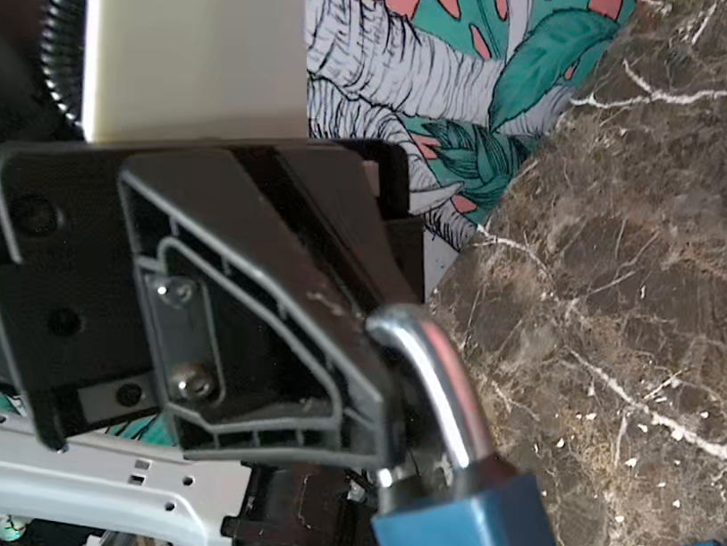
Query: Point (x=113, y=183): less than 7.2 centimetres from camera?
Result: No
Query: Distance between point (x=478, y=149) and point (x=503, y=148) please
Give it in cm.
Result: 3.1 centimetres
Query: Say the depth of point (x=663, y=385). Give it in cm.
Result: 35.6 centimetres
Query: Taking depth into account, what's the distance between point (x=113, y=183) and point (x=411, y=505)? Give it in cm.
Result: 9.1 centimetres
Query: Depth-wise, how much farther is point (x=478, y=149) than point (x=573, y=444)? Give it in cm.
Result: 31.9 centimetres
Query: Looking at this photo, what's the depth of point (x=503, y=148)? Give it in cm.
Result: 72.1 centimetres
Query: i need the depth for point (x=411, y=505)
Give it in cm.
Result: 9.3 centimetres
